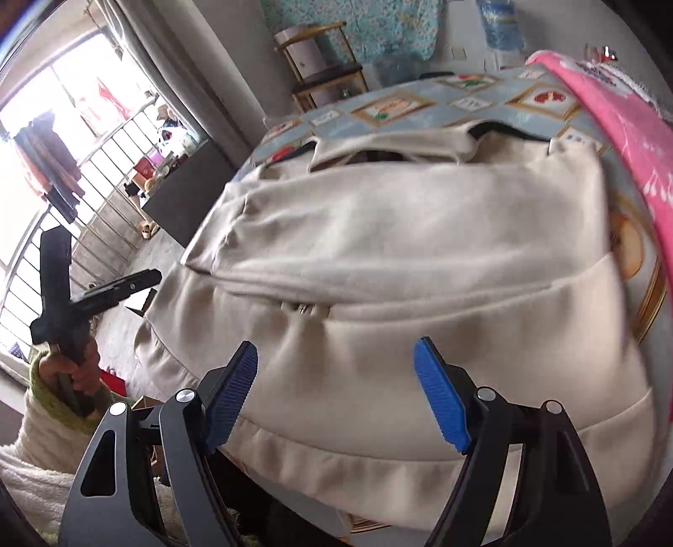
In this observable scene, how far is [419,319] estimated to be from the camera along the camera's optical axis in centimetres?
15.4

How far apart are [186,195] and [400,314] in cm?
152.4

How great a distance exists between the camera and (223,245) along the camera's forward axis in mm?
285

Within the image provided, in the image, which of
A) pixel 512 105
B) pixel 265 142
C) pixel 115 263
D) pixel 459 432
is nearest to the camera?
pixel 459 432

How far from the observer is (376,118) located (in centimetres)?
38.5

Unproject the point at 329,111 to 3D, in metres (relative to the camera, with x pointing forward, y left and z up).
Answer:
(0.489, 0.009, 0.370)

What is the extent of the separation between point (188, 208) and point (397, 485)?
1.605 meters

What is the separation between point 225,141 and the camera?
1.374 metres

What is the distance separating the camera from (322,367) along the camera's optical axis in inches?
6.58

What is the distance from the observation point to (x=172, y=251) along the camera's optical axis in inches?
59.04

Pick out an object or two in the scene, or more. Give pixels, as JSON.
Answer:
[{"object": "barred window", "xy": [84, 139]}]

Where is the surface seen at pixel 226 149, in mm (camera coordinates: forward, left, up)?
(1392, 682, 818)

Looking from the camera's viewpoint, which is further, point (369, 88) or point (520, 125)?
point (369, 88)

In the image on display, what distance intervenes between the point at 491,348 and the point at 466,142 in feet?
0.707

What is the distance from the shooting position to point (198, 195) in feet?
4.378

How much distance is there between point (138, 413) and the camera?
6.5cm

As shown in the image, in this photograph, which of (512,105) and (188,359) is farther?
(512,105)

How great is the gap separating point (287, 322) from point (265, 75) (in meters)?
1.852
